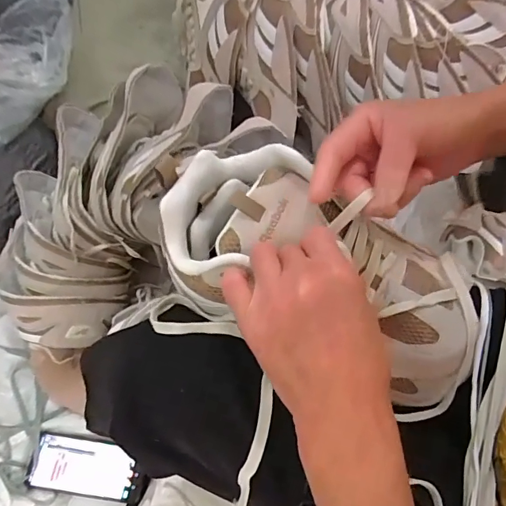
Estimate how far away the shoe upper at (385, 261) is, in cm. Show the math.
Edges: (178, 178), (466, 379)
Real size parallel to the image plane ≈ 26.1 cm
Size in the image = √((466 − 178)² + (379 − 178)²) = 351 px
Focal length ≈ 430 px
Depth = focal length × real size / size in the image = 430 × 26.1 / 351 = 32.0 cm
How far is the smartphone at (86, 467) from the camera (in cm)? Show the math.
Edges: (30, 464), (147, 484)
Real size parallel to the image plane ≈ 17.3 cm
Size in the image = √((147 − 30)² + (484 − 464)²) = 119 px
Depth = focal length × real size / size in the image = 430 × 17.3 / 119 = 62.5 cm
